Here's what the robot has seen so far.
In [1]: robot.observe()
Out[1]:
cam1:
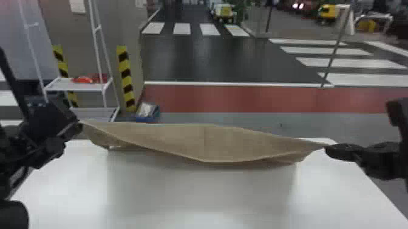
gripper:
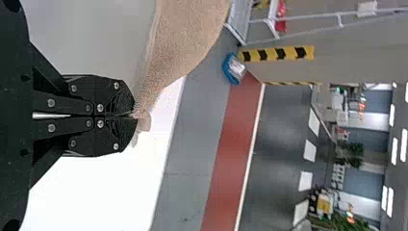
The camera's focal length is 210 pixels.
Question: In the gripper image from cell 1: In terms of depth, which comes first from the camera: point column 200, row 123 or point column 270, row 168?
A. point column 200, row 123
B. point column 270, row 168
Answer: A

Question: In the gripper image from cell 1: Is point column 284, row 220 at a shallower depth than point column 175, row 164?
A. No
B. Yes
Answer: A

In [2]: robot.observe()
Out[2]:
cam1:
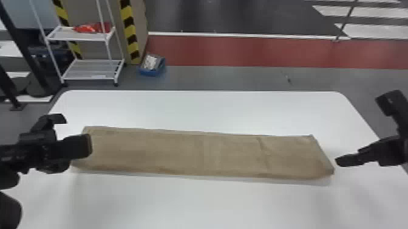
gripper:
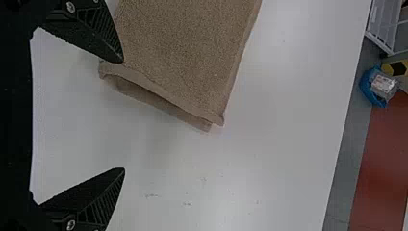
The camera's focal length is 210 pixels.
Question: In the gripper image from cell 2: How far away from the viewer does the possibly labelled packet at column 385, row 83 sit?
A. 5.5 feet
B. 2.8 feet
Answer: A

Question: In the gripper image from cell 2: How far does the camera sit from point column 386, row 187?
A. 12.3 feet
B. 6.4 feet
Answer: B

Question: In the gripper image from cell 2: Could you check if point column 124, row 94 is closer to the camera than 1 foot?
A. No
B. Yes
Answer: B

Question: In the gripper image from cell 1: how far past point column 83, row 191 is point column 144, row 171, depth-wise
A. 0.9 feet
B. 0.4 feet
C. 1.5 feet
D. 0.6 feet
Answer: B

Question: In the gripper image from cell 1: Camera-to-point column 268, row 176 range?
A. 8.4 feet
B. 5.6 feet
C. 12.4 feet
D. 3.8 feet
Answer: C

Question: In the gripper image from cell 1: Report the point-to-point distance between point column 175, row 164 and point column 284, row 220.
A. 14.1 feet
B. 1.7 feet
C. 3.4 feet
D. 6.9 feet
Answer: A

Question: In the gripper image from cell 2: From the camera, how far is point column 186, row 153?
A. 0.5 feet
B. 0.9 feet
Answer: B

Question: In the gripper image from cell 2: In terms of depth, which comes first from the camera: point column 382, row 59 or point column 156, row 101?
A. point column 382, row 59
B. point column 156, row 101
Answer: B

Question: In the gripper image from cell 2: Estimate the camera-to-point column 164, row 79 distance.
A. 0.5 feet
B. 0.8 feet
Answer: B

